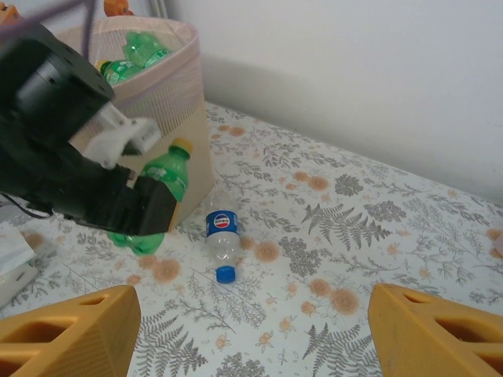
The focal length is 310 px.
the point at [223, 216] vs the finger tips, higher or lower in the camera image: higher
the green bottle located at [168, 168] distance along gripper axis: 28 centimeters
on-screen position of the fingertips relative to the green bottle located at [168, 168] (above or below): below
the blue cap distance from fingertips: 40 centimeters
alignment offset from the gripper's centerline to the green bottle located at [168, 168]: left by 10 centimeters, then down by 7 centimeters
